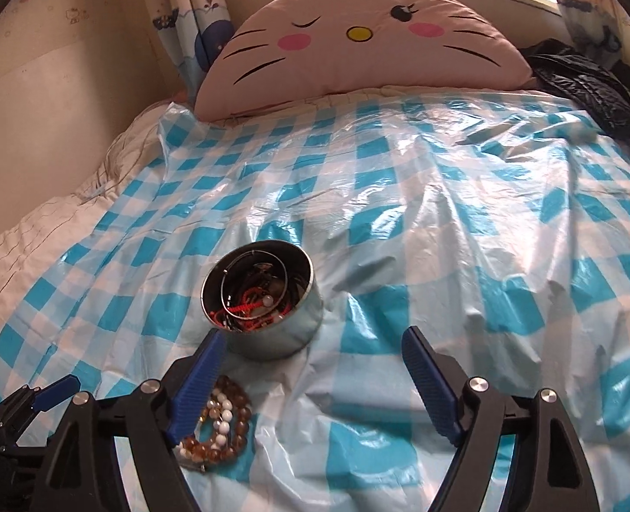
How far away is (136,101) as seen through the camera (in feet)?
2.60

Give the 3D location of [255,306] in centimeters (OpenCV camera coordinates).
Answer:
(-5.4, 4.5, 23.3)

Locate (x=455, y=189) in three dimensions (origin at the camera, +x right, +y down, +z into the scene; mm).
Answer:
(167, -80, 280)

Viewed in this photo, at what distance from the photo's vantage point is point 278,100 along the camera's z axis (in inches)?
29.04

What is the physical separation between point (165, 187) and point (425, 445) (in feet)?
2.11

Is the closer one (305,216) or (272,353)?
(272,353)

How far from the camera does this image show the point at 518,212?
224 mm

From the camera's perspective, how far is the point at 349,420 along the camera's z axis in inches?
6.14

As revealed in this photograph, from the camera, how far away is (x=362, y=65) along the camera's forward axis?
0.61m

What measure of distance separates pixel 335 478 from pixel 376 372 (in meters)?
0.08

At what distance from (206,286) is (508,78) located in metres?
0.88

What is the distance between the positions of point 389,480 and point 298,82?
873mm

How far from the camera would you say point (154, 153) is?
58.7 cm

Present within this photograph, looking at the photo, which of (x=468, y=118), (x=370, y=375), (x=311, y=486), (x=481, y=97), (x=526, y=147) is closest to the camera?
(x=311, y=486)

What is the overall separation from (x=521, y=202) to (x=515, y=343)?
0.19 metres

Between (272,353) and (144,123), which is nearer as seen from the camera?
(272,353)

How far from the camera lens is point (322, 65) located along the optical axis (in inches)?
25.21

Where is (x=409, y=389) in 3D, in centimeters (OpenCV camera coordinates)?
(6.2, 8.7, 15.3)

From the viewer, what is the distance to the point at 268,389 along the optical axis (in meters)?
0.18

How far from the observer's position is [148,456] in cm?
4.1

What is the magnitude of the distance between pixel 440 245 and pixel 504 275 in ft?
0.20

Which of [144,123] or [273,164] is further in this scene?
[144,123]

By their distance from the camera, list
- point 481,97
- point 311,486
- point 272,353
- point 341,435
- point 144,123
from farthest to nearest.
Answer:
point 144,123
point 481,97
point 272,353
point 341,435
point 311,486
